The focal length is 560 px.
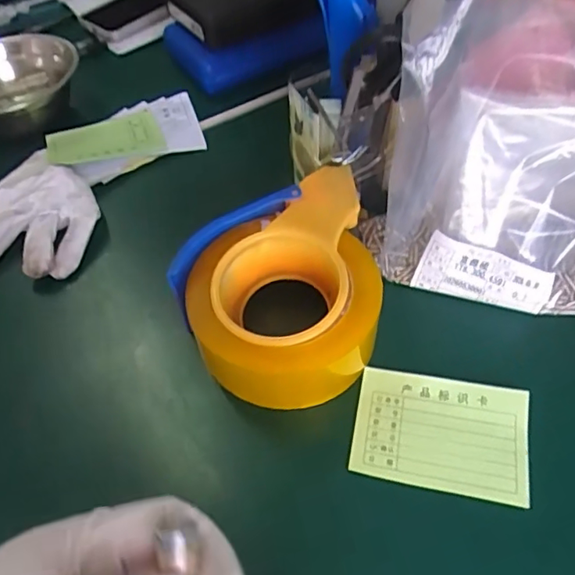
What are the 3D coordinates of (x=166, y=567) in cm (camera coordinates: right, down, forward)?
(-3.7, 8.5, 16.9)

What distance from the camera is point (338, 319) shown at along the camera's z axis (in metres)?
0.314

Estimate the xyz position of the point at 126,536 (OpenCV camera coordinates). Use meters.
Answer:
(-0.051, 0.079, 0.176)

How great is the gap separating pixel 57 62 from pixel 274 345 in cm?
35.1

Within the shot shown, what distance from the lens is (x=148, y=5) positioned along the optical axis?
0.573m

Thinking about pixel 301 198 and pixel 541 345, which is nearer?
pixel 301 198

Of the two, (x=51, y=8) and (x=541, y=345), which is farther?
(x=51, y=8)

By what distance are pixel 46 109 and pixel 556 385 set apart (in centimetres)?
49.2

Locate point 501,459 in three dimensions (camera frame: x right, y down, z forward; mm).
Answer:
(118, 95, 306)

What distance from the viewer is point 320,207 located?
351 millimetres

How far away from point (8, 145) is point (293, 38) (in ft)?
0.907

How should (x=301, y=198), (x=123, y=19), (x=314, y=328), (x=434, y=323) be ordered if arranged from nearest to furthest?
(x=314, y=328) < (x=301, y=198) < (x=434, y=323) < (x=123, y=19)

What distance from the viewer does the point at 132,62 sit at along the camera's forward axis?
55.1 cm

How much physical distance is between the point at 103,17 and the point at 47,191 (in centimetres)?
27.0

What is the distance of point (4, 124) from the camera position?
0.465 m

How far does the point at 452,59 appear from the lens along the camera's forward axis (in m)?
0.289

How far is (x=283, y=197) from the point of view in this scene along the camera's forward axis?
354 mm

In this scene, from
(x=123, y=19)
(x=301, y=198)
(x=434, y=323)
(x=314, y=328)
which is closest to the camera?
(x=314, y=328)

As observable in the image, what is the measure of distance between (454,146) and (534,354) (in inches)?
8.70

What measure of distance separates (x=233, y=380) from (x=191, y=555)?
0.485 ft

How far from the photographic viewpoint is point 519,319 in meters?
0.449

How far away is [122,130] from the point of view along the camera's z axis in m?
0.479
